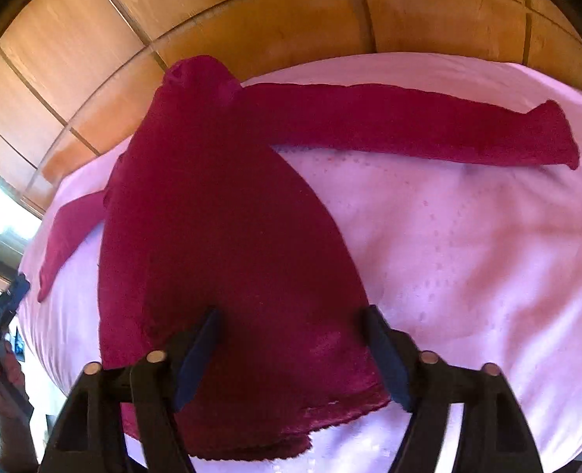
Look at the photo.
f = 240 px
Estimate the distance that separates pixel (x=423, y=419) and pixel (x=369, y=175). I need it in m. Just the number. 0.167
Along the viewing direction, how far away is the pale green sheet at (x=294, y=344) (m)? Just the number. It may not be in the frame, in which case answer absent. absent
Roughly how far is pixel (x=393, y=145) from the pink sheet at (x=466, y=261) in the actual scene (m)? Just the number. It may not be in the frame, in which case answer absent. 0.108
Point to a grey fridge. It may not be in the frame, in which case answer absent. absent
